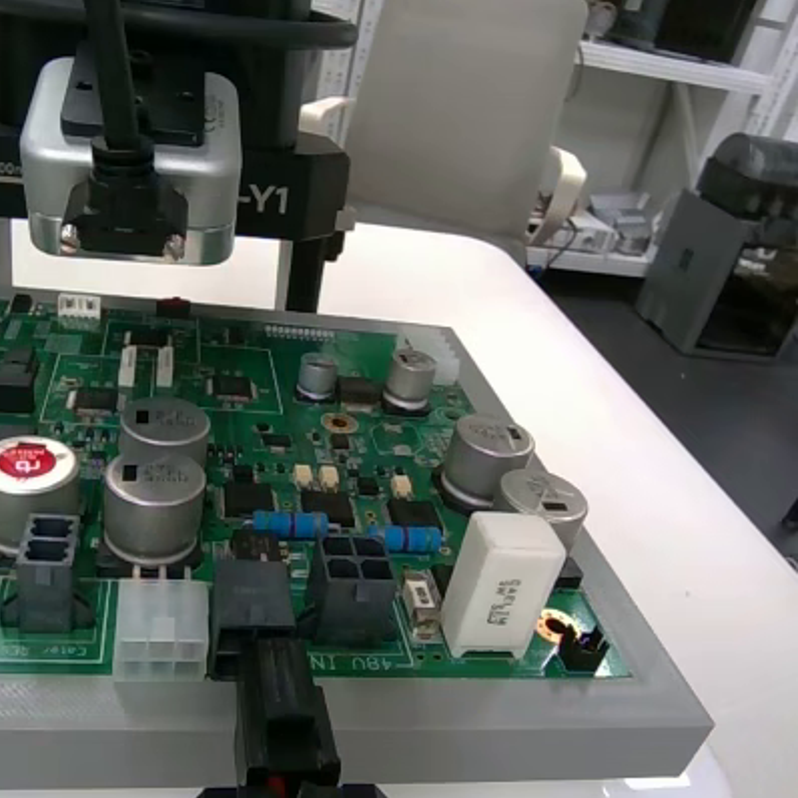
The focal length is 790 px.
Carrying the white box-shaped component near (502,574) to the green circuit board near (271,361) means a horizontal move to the left in the frame.
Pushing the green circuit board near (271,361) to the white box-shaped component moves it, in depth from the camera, closer
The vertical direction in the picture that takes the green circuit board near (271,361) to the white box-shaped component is down.
